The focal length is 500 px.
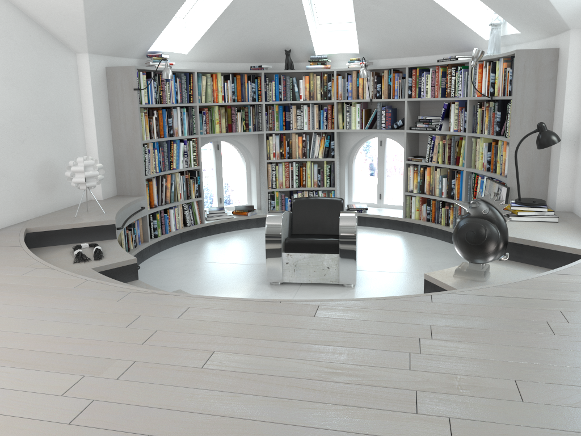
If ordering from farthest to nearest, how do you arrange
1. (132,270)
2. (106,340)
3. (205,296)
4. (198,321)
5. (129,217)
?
1. (129,217)
2. (132,270)
3. (205,296)
4. (198,321)
5. (106,340)

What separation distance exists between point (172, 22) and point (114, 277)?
11.2 feet

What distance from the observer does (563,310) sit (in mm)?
2311

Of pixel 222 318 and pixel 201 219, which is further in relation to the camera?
pixel 201 219

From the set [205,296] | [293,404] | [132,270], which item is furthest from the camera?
[132,270]

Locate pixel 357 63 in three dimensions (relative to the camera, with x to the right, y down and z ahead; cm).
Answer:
(85, -176, 636)

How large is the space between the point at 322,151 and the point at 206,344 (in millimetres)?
4882

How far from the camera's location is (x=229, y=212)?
6.78m

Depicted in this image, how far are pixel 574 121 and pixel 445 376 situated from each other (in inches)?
126

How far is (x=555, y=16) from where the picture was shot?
391cm

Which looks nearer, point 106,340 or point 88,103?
point 106,340

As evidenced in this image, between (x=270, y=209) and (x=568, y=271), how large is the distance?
441 centimetres

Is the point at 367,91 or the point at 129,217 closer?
the point at 129,217

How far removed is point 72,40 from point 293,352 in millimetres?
4033

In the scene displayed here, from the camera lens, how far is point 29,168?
14.5 ft

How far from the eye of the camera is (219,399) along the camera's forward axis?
1678 mm

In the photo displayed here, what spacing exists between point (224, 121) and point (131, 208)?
6.07ft

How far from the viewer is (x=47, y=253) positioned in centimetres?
399

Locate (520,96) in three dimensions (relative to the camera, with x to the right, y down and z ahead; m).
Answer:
(2.02, -0.93, 4.41)

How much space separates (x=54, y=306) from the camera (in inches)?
97.8

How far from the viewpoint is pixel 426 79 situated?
5.87m

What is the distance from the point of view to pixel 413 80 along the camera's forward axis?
6000 mm

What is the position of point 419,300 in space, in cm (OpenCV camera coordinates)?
(63, 48, 247)
